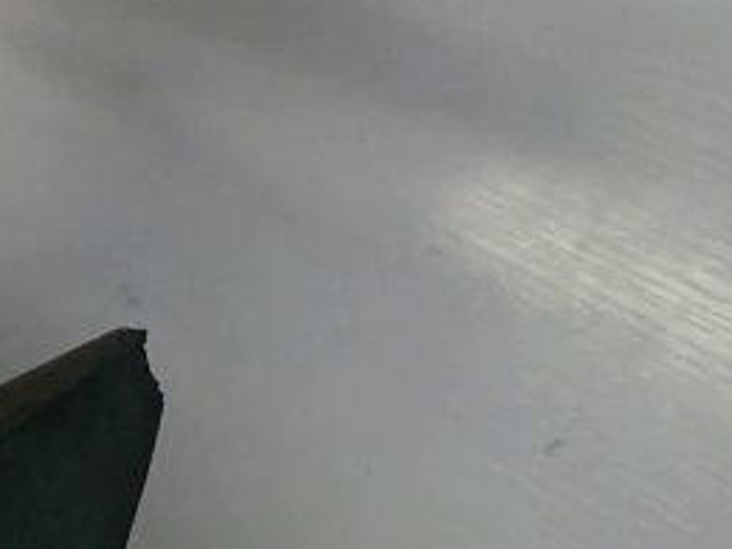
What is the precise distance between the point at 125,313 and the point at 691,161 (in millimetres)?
199

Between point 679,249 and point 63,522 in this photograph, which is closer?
point 63,522

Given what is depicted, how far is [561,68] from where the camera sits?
1.072 ft

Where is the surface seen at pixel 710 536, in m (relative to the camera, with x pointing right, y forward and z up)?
(0.088, 0.275, -0.067)

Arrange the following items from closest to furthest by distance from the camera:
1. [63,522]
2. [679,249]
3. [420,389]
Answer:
[63,522] < [679,249] < [420,389]

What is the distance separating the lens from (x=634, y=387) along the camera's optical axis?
0.294 meters

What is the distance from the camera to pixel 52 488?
0.405ft

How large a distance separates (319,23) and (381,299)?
0.102m

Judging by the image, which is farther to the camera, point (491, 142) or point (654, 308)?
point (491, 142)

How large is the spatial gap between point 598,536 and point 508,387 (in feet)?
0.159

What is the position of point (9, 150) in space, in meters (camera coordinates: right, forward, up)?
(-0.134, 0.438, 0.048)

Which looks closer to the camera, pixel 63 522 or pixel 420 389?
pixel 63 522

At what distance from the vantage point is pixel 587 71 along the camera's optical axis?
0.322 metres

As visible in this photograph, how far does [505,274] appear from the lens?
321 millimetres

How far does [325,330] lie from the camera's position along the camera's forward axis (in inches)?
13.70

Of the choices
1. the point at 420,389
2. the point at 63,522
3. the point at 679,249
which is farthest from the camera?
the point at 420,389

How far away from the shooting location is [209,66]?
0.398 m

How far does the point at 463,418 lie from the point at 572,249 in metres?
0.058

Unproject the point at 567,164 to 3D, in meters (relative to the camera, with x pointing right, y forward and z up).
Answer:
(0.059, 0.319, 0.032)

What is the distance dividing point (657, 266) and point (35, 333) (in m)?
0.227

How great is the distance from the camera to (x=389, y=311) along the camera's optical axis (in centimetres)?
33.8

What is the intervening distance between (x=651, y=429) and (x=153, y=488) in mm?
165

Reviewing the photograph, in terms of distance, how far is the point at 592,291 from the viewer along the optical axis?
306 millimetres
